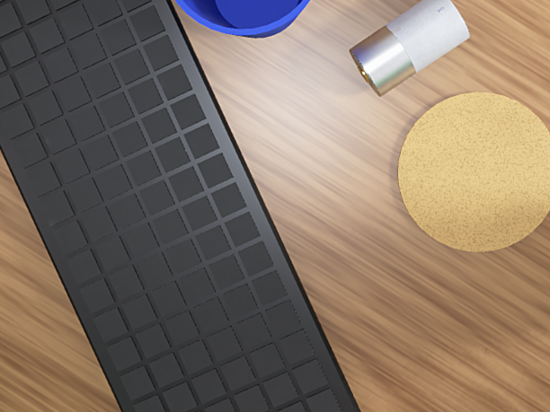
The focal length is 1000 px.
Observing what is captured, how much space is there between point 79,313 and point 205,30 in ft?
0.608

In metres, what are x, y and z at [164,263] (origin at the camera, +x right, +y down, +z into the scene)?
(-0.065, 0.034, 0.589)

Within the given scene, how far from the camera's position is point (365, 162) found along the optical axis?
59.8 centimetres

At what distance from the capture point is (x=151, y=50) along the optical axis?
58.4cm

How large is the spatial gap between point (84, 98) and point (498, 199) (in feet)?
0.821

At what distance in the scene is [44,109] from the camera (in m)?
0.588

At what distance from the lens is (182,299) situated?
58.9cm

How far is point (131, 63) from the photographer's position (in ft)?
1.919

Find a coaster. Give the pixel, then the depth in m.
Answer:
[478,171], 0.591 m

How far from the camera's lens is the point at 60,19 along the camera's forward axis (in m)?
0.586

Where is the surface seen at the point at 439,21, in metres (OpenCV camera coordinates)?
(0.091, -0.103, 0.560)

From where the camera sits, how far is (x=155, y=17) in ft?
1.914

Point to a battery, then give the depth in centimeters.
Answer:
[410, 42], 56.1 centimeters

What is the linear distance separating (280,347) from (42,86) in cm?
20.9

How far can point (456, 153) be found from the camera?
59.1cm

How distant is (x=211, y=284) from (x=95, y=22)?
0.169 metres
